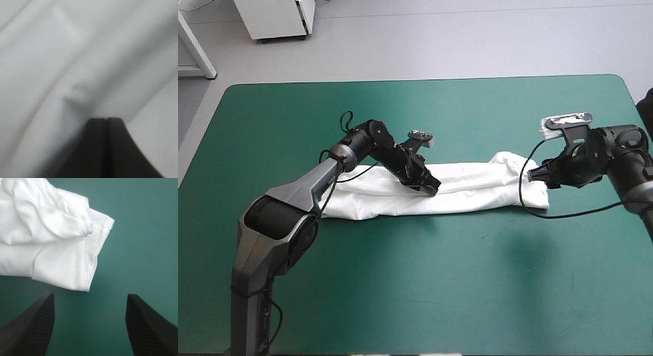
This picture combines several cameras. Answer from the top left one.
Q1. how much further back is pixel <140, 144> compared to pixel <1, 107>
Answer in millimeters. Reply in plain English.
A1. Pixel <140, 144> is 28 mm farther back.

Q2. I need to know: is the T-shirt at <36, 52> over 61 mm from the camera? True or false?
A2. True

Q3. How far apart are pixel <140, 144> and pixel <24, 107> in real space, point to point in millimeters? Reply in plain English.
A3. ~56 mm

